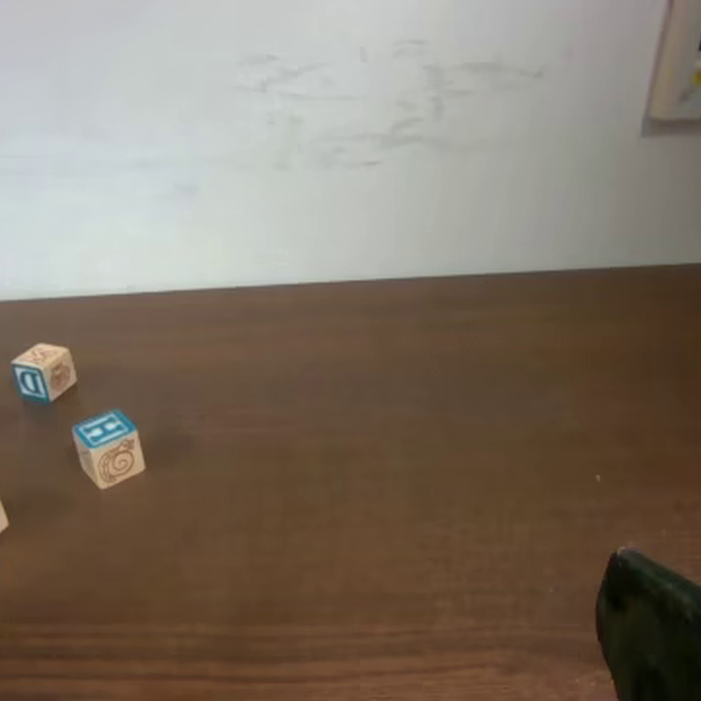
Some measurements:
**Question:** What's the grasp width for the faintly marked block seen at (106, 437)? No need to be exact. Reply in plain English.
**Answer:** It's about 4 centimetres across.

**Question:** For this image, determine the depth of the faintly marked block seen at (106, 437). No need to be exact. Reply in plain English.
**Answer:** I'd say 37 centimetres.

